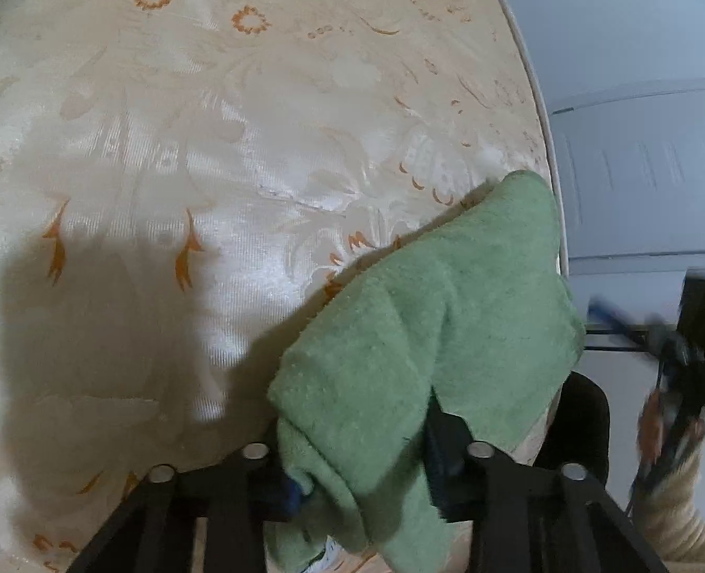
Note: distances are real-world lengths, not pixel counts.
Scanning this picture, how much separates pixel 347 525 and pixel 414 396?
0.04 meters

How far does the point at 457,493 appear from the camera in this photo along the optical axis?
2.66 inches

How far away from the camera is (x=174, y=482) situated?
6.6 cm

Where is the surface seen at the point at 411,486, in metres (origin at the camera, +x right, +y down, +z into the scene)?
(0.015, 0.053, 0.093)

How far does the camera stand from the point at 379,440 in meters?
0.09

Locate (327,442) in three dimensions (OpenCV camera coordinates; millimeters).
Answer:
(-6, 36, 84)

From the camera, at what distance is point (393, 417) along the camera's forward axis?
92mm

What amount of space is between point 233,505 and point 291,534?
0.04 metres

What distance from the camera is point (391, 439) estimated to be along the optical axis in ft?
0.30

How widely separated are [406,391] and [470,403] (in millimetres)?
73

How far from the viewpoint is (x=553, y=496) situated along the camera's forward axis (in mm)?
59

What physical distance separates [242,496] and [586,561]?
0.204 feet

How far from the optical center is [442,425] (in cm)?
9.1

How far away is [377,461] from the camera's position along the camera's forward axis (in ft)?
0.29

